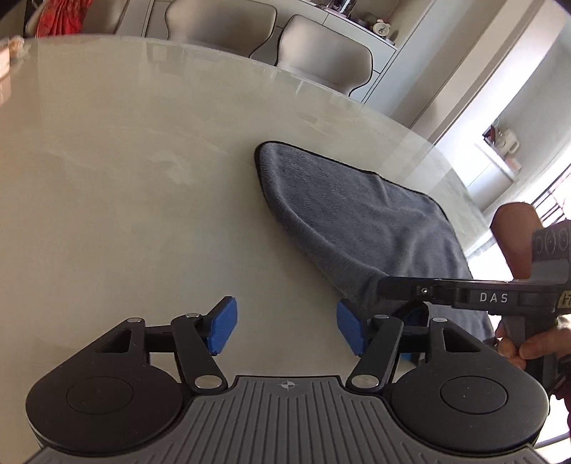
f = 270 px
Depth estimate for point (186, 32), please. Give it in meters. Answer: Estimated at 0.796 meters.
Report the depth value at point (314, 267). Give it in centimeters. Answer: It's roughly 23.9 centimeters from the lens.
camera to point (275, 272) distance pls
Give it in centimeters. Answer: Approximately 21.8 centimeters.
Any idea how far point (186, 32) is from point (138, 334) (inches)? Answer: Somewhere around 46.9 inches.
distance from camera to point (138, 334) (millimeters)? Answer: It's roughly 78 millimeters from the lens.
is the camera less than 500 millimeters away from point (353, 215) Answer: Yes.
